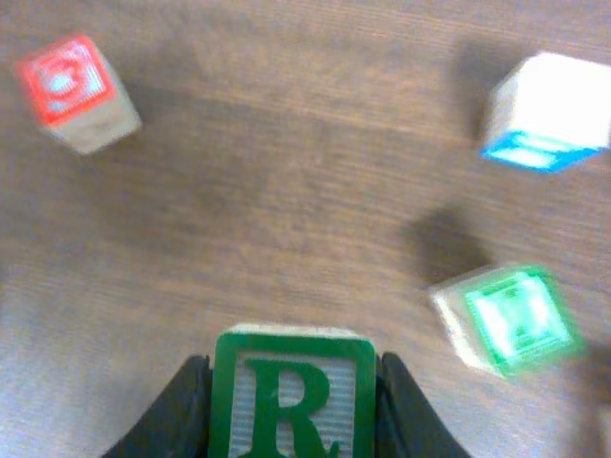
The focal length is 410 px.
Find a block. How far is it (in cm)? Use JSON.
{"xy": [555, 101], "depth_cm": 15.5}
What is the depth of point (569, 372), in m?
0.167
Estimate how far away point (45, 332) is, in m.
0.177
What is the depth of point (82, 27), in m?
0.202
